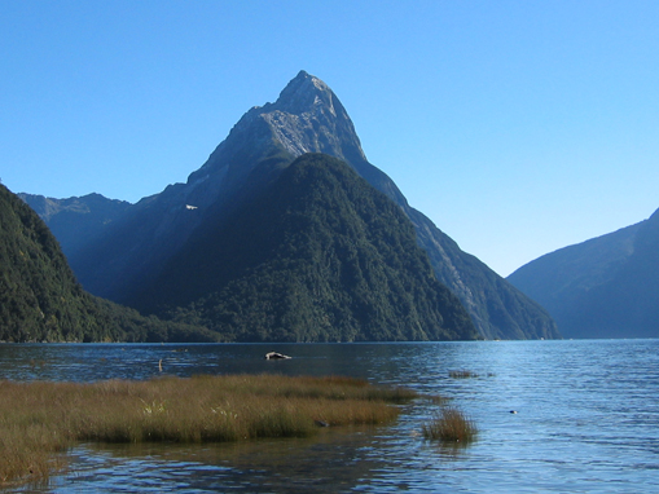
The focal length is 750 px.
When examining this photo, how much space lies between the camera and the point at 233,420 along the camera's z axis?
102ft

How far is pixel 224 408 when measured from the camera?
33.1 metres

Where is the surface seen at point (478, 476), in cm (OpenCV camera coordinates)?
(469, 726, 2359)

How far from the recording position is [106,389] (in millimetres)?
42876

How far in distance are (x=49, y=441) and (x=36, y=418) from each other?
505 centimetres

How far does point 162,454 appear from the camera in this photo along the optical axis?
26.8m

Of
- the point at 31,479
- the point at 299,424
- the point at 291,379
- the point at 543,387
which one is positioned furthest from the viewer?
the point at 543,387

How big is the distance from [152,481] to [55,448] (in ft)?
22.8

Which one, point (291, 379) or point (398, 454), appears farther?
point (291, 379)

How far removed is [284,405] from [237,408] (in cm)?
218

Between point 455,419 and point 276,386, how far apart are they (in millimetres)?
18090

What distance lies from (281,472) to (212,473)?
2.13 metres

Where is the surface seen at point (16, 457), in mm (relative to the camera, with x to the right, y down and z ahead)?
(-9313, 6262, 21865)

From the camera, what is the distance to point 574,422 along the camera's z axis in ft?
130

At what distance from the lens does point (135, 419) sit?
30.7 m

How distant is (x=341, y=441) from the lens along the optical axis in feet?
100

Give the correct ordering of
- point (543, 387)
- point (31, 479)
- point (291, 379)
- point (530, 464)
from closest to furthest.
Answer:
point (31, 479) → point (530, 464) → point (291, 379) → point (543, 387)

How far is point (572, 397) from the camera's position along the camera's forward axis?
55.8 m

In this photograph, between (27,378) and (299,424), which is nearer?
(299,424)

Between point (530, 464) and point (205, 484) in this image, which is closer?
point (205, 484)

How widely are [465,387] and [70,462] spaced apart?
150ft

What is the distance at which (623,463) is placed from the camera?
2641 cm

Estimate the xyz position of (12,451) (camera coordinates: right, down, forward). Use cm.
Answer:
(-957, 620, 2219)
